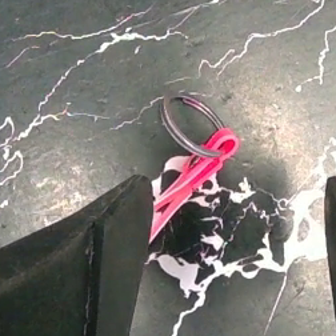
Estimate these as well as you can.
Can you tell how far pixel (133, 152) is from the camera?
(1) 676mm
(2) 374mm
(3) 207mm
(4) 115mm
(3)
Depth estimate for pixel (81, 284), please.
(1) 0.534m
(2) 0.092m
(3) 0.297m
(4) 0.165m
(2)
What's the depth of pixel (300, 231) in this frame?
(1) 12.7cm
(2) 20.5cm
(2)
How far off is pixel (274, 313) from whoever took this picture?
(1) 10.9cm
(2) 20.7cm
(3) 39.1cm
(2)
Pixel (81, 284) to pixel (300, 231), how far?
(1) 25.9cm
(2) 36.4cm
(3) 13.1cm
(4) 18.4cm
(3)
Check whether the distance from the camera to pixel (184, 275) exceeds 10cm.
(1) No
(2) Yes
(2)
